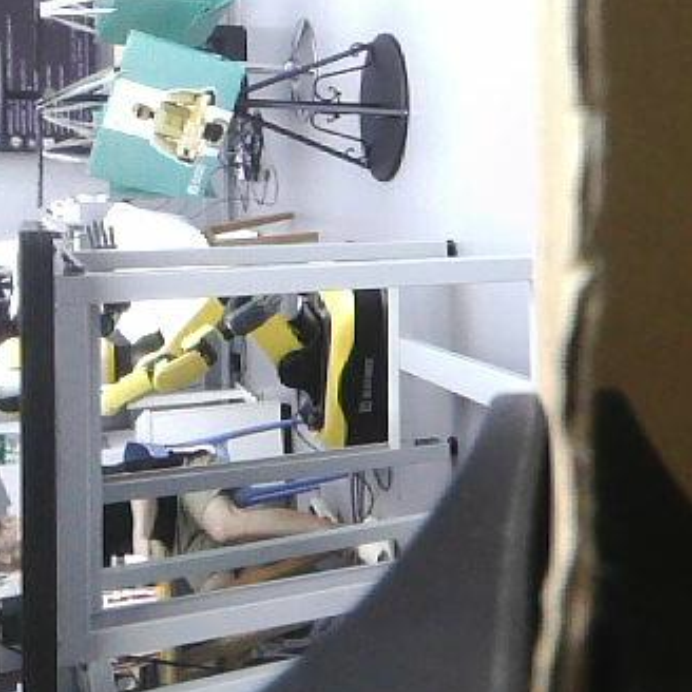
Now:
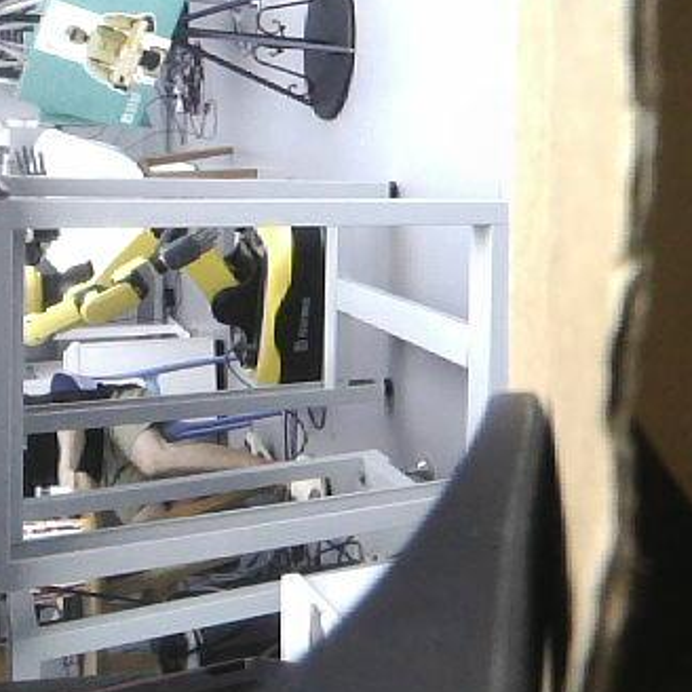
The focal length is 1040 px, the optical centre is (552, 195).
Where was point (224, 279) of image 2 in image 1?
[289, 343]
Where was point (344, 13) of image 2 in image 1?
[397, 77]
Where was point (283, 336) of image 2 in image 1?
[348, 398]
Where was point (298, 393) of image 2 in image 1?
[364, 455]
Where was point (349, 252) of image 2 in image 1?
[410, 312]
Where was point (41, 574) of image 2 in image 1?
[119, 644]
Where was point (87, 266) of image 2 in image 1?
[157, 336]
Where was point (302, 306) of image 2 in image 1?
[366, 367]
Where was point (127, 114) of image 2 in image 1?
[192, 186]
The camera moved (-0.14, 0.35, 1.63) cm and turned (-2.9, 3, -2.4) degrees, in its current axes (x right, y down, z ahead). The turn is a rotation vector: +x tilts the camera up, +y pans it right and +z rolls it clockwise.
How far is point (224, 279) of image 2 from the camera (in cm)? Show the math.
Match in image 1: (289, 343)
Lens distortion: small
Corrected for the turn = (289, 343) rotated by (2.9, -3, 2.4) degrees = (227, 279)
Shift in x = 227 − 224 = 3 px, too small to triangulate
Depth ≈ 343.4 cm
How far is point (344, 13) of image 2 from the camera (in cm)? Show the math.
Match in image 1: (397, 77)
Lens distortion: small
Corrected for the turn = (397, 77) rotated by (2.9, -3, 2.4) degrees = (346, 14)
Shift in x = 346 − 344 = 2 px, too small to triangulate
Depth ≈ 319.3 cm
